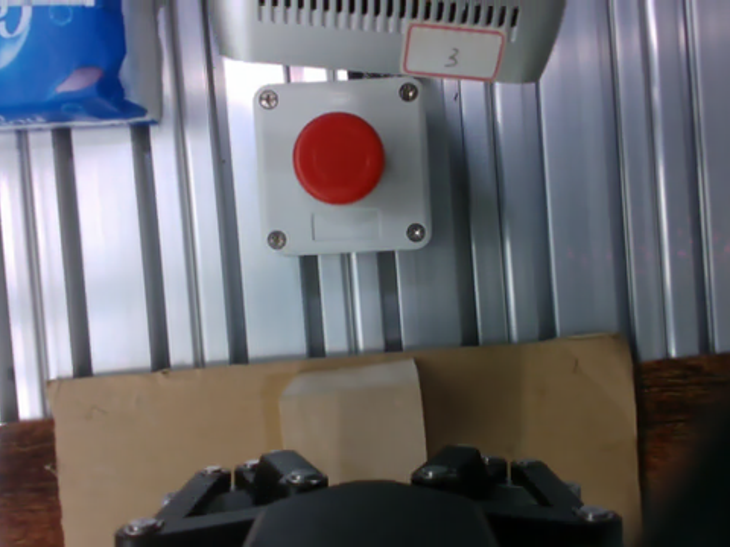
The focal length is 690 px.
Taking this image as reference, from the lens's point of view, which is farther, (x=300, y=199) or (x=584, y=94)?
(x=584, y=94)

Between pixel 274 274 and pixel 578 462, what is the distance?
0.591 feet

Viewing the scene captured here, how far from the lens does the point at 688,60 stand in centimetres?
34.0

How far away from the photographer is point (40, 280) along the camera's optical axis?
13.92 inches

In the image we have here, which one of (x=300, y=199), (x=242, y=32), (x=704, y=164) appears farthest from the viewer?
(x=704, y=164)

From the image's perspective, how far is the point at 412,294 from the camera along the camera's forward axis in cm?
34.9

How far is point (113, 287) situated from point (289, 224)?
0.407 feet

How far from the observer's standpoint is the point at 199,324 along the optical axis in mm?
352

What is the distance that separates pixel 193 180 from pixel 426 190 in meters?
0.13

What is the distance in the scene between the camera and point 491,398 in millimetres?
344

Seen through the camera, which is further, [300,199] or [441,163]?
[441,163]

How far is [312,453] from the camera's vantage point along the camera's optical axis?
0.29m

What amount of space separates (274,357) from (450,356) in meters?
0.09

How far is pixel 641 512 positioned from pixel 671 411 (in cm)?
5.4

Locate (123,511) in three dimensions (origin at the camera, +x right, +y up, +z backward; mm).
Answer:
(-121, -120, -352)

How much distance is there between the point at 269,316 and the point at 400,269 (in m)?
0.07

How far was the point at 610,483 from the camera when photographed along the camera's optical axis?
34.4cm

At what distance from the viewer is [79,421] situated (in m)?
0.35

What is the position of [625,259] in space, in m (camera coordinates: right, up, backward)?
(0.132, 0.007, -0.346)

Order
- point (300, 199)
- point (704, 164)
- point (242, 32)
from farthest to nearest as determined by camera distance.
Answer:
point (704, 164)
point (300, 199)
point (242, 32)

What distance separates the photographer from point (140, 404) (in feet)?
1.15

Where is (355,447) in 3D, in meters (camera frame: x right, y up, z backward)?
(-0.004, -0.072, -0.287)

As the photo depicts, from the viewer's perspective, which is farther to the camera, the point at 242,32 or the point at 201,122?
the point at 201,122
